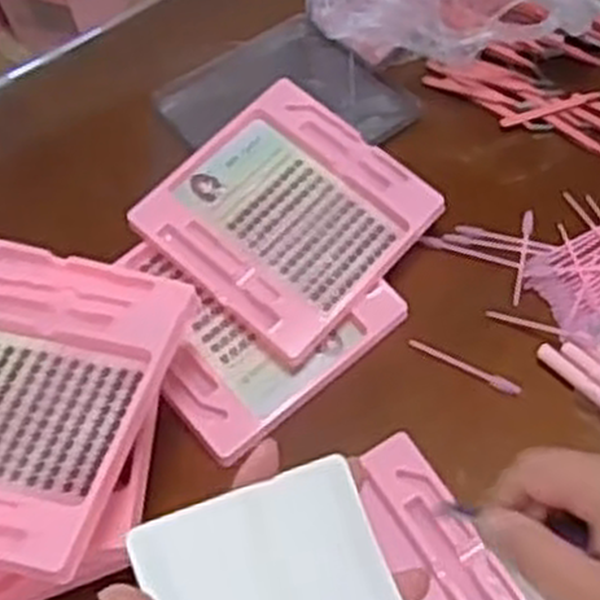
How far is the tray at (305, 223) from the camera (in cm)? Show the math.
Endpoints: (358, 131), (209, 294)
True span ≈ 18.5 cm
Span in pixels = sqrt((358 - 209)^2 + (294 - 131)^2) = 221 px
Focal length ≈ 1000 px
Depth = focal length * true span / span in pixels = 1000 * 18.5 / 221 = 83.7 cm
